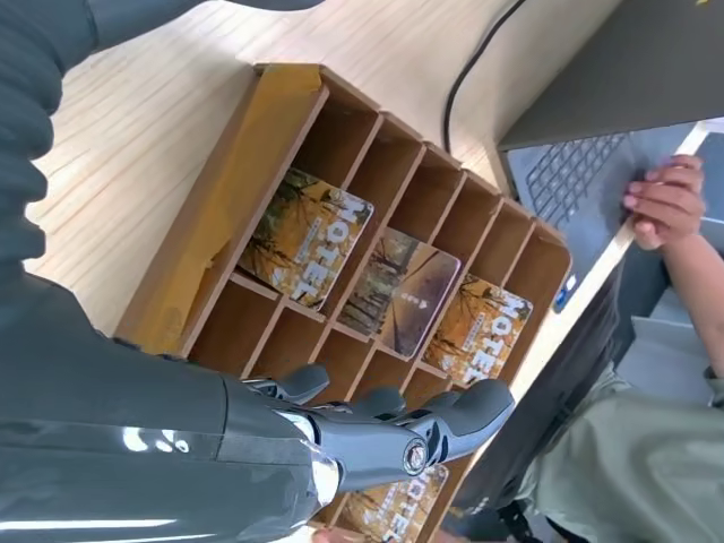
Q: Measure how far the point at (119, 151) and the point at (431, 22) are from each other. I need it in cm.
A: Roughly 23.2 centimetres.
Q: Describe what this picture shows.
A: A dark robotic hand reaches over a divided brown organizer holding several printed notebooks or cards, with a laptop and part of a person at the right.
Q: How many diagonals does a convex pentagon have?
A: A convex pentagon has five diagonals.
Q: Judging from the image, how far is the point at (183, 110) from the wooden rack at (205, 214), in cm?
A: ~5.9 centimetres
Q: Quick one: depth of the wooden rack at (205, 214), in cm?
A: Maybe 26.7 centimetres.
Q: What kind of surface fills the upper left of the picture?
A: A light wood-grain tabletop
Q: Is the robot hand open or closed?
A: It looks open, with its fingers extended
